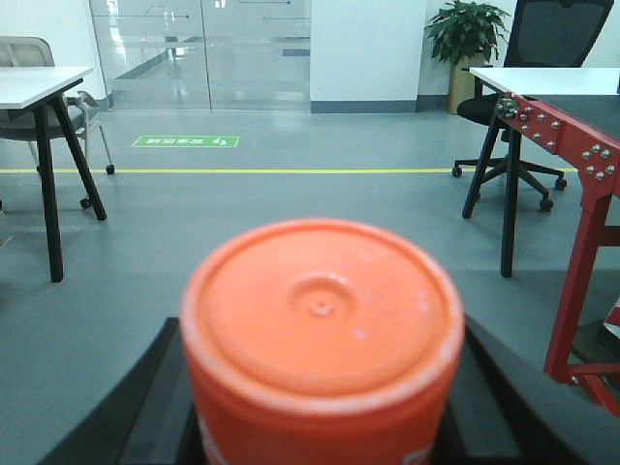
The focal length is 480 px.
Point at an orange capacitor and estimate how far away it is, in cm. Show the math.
Pixel: (322, 319)
Edges: (183, 341), (463, 341)
Size in pixels = 463 - 183 = 280 px
Physical size ≈ 4.4 cm
Distance from the camera = focal length · physical size / size in pixels = 480 · 4.4 / 280 = 7.5 cm
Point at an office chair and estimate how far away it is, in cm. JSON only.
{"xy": [543, 38], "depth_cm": 272.1}
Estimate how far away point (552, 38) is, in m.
2.690
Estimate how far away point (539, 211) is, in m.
2.507
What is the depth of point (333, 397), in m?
0.067
